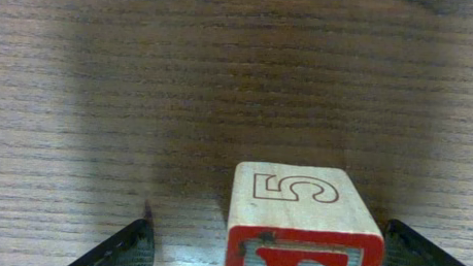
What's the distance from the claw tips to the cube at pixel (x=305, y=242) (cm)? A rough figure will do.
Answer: 4 centimeters
